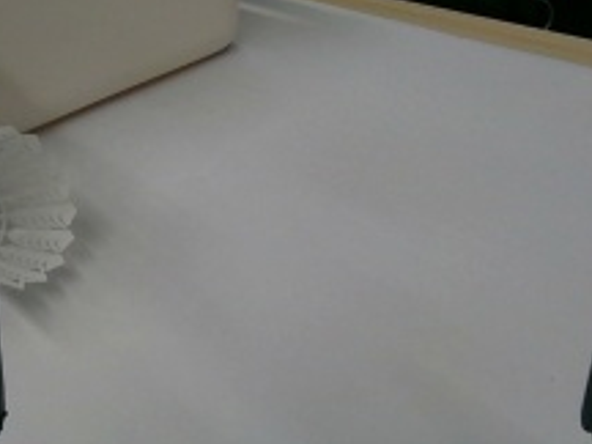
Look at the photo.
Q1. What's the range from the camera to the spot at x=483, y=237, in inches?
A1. ~10.7 in.

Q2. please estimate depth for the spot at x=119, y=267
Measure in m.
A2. ~0.263 m.

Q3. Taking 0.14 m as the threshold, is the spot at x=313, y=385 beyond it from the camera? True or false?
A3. True.

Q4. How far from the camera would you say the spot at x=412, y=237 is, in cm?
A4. ~27.4 cm.

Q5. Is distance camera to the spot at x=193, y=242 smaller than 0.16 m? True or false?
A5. False.

